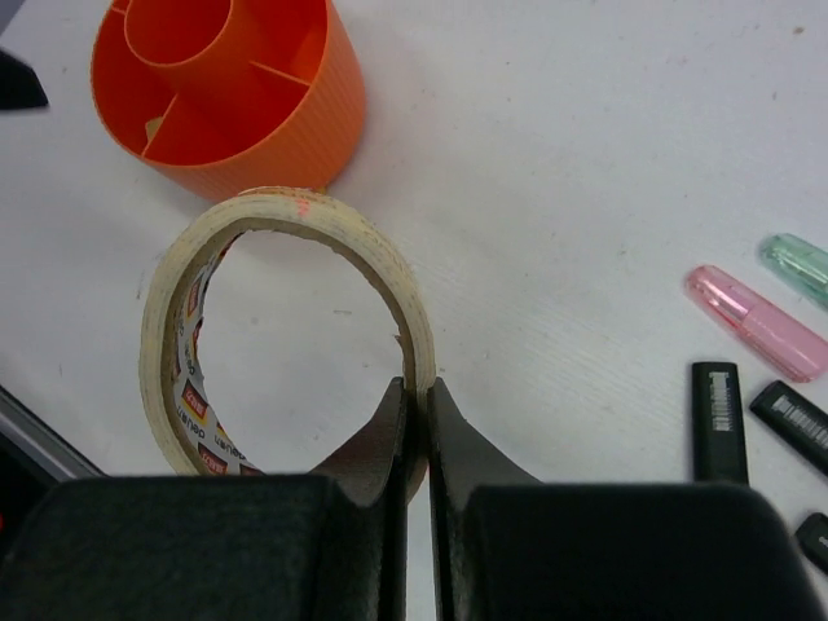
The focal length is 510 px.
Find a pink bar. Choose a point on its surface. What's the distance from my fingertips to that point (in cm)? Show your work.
Where the fingertips would meet: at (419, 380), depth: about 14.9 cm
Pink bar: at (757, 321), depth: about 28.4 cm
Ahead = object depth - fingertip depth = 28.4 - 14.9 = 13.5 cm
Right of the fingertips: about 18.9 cm
Down from the fingertips: about -1.6 cm
Total distance = sqrt(ahead^2 + right^2 + down^2) = sqrt(13.5^2 + 18.9^2 + (-1.6)^2) = 23.3 cm
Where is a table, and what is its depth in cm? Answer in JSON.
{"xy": [556, 155], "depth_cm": 33.4}
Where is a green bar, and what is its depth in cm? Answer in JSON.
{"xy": [802, 265], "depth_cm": 28.9}
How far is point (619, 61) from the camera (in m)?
0.337
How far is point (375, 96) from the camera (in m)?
0.365
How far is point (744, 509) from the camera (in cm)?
3.3
